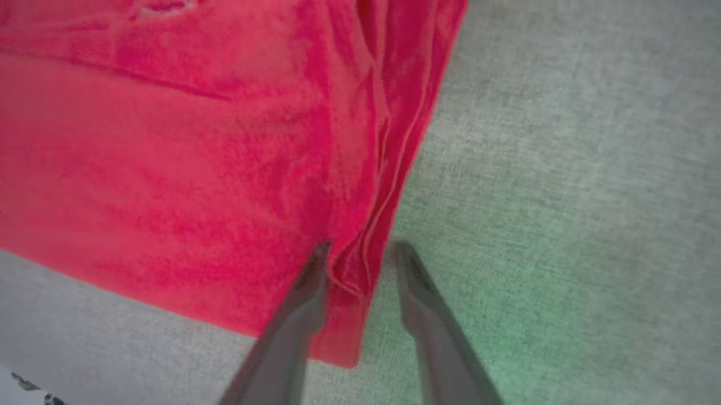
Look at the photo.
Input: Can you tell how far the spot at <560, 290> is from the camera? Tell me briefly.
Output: From where the picture was taken, the spot at <560, 290> is about 84 millimetres away.
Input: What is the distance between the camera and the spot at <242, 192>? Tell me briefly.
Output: Seen from the camera, the spot at <242, 192> lies at a depth of 91 millimetres.
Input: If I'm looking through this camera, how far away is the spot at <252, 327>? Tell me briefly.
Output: The spot at <252, 327> is at a depth of 101 millimetres.
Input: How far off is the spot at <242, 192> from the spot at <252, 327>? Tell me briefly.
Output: The distance from the spot at <252, 327> to the spot at <242, 192> is 50 millimetres.
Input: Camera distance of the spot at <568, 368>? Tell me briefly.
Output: Relative to the camera, the spot at <568, 368> sits at a depth of 88 millimetres.
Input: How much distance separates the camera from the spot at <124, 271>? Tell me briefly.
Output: The spot at <124, 271> appears at a camera distance of 107 millimetres.
